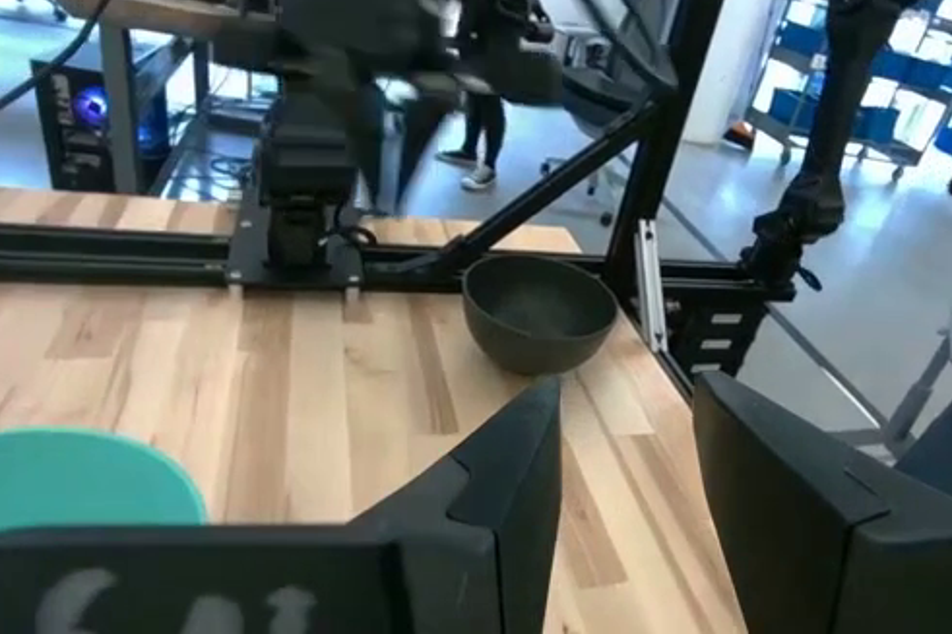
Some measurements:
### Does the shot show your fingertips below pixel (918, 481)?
No.

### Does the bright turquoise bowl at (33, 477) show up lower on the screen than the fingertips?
Yes.

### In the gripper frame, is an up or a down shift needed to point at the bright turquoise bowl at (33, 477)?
Down.

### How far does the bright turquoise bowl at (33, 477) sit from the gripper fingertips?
23.8 cm.

